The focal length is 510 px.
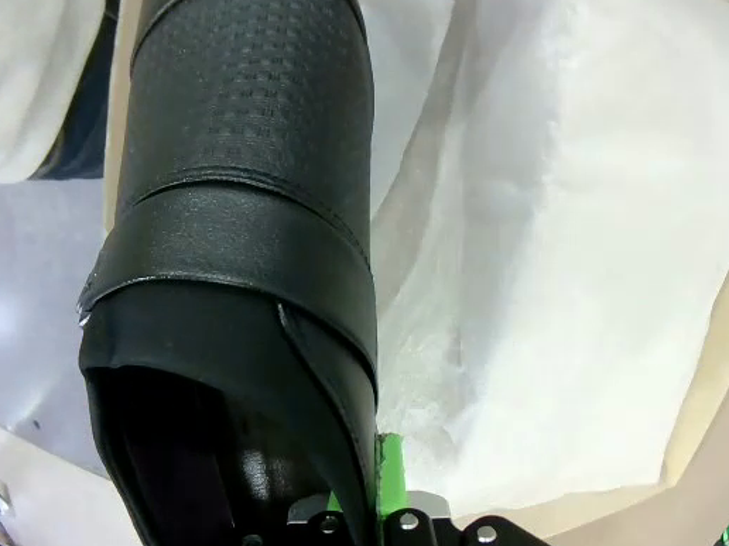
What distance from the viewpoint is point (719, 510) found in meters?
0.38

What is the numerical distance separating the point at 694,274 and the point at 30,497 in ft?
9.08

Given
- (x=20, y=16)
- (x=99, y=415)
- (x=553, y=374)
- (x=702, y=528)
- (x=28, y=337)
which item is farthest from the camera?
(x=28, y=337)

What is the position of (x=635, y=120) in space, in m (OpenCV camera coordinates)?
(0.128, -0.073, 0.211)

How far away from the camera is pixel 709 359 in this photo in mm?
316

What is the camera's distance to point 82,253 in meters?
1.53

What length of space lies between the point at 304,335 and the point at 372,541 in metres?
0.05

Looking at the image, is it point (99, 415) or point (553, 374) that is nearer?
point (99, 415)

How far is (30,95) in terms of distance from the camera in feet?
1.21

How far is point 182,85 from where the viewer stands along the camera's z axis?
109mm

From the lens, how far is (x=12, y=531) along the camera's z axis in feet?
7.08

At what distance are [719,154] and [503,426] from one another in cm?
20.7

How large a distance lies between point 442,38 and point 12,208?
1805mm

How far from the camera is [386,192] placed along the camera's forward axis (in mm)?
336

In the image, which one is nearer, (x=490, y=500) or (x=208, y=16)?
(x=208, y=16)

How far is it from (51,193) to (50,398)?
0.87 m

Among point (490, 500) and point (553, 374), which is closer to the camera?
point (553, 374)

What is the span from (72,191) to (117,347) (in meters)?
1.67

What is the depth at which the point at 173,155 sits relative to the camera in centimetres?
10.4

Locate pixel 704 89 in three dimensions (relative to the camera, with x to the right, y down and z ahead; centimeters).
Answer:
(18.5, -10.2, 22.2)

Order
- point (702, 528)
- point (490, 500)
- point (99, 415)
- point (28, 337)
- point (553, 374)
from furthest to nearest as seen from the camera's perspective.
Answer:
point (28, 337), point (702, 528), point (490, 500), point (553, 374), point (99, 415)

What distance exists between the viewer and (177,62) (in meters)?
0.11

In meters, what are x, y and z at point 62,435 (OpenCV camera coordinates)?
(-1.280, 0.677, 1.831)
